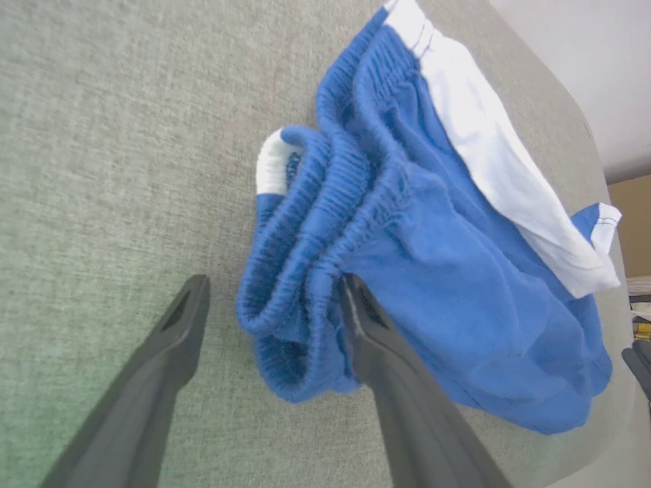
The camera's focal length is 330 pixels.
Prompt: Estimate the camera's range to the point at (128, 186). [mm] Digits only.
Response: 93

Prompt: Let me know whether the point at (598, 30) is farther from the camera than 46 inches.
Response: No.

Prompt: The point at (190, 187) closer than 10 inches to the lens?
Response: Yes.

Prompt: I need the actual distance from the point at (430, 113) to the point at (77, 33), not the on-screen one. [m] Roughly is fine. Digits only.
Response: 0.13

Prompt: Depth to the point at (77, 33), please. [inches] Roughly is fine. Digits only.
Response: 3

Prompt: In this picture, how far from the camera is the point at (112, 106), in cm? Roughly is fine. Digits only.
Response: 9

